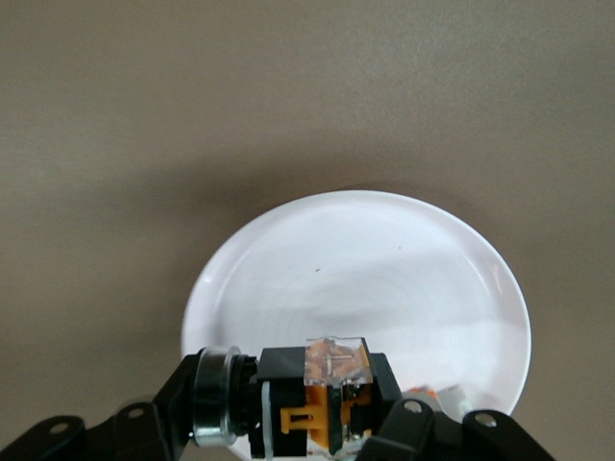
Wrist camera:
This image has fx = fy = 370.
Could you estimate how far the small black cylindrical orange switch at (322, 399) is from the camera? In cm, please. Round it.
12 cm.
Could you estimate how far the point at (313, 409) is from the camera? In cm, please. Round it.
12 cm.
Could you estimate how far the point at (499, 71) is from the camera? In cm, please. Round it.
18 cm.
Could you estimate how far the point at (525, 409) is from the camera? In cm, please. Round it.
22 cm.
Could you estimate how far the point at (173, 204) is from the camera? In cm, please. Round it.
20 cm.
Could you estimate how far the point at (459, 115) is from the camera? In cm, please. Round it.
18 cm.
